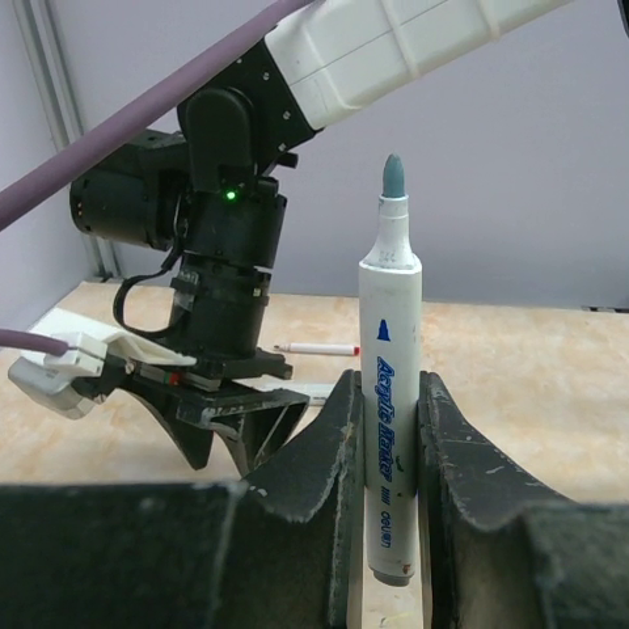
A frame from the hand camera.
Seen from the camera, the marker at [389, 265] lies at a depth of 11.0 centimeters.
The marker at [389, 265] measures 1.2 centimeters across.
